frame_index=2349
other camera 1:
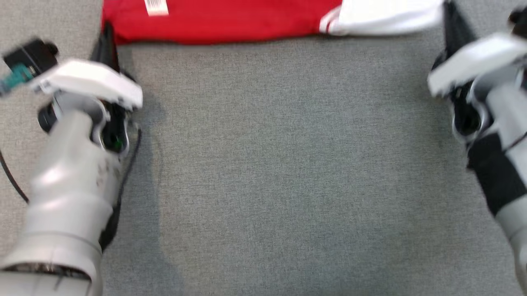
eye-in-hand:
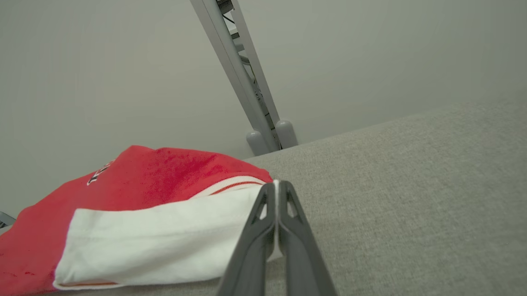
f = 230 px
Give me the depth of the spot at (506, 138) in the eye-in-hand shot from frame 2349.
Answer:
6.2 inches
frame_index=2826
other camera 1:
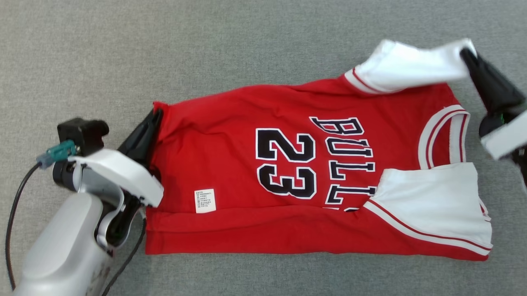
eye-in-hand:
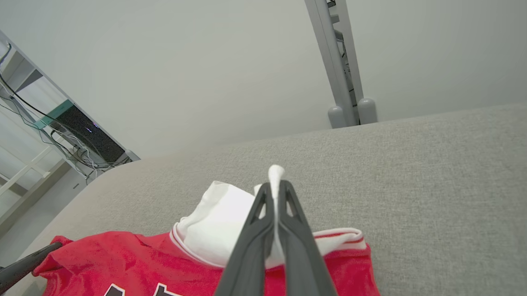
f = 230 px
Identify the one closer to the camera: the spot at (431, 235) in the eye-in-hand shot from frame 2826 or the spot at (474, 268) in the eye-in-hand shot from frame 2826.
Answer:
the spot at (474, 268) in the eye-in-hand shot from frame 2826
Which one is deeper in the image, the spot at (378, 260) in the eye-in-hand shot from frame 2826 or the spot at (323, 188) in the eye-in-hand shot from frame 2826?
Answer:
the spot at (323, 188) in the eye-in-hand shot from frame 2826
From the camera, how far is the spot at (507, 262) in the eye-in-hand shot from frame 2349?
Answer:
3.9 inches
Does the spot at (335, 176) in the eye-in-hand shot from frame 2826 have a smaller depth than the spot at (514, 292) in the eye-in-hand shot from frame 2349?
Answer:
no
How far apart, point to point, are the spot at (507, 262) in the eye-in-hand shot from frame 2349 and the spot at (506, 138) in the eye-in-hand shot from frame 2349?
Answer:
4.2 inches
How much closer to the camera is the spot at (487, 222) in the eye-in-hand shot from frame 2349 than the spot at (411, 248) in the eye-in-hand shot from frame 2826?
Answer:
1.6 inches
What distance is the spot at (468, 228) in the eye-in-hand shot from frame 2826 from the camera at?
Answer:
6.0 inches
